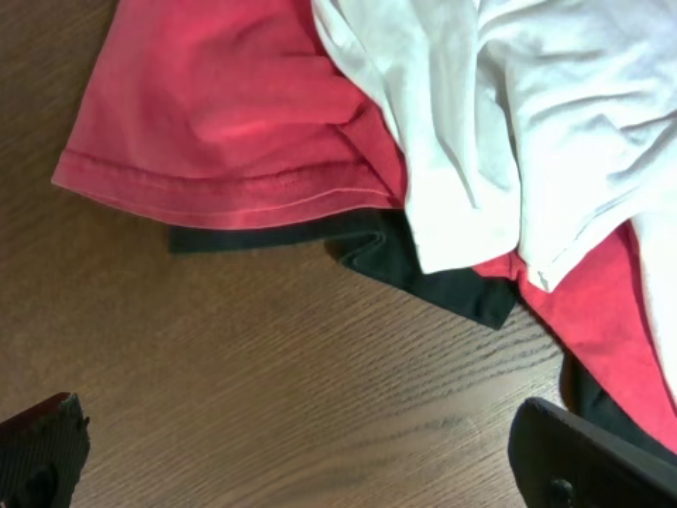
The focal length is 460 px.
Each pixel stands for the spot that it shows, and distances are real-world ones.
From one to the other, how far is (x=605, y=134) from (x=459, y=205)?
2.37 inches

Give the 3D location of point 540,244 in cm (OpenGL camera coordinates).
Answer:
(8.1, 0.4, -19.1)

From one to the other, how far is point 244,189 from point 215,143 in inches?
0.92

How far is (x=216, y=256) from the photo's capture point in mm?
202

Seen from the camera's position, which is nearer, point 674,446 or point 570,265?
point 570,265

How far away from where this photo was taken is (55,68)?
0.191 metres

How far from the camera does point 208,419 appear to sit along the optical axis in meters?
0.206

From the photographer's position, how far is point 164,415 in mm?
205

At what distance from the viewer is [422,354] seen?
213 millimetres

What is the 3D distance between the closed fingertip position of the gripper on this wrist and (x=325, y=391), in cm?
11.9

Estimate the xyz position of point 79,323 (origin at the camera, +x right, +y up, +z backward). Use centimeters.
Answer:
(-11.8, -3.2, -19.9)

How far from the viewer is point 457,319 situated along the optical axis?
21.4cm

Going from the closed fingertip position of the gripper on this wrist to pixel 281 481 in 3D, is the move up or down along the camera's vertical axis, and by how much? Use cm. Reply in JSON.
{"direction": "down", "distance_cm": 7.2}

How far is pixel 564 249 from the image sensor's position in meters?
0.193

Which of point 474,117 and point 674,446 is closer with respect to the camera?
point 474,117

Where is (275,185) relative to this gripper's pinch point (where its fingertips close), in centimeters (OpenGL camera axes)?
(-1.9, 6.4, -10.1)

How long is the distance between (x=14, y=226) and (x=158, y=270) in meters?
0.068

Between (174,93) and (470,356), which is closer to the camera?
(174,93)

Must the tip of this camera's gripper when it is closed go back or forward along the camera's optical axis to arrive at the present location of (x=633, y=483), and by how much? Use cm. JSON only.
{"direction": "back", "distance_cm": 2.8}

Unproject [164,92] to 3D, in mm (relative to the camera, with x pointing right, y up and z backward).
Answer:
(-74, 69, -189)

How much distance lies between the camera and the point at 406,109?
0.182 meters

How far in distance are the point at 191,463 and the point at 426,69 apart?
7.86 inches

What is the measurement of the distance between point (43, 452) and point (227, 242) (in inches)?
5.07

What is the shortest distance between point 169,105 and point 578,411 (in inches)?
9.04

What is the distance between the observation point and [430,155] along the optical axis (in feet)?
0.603
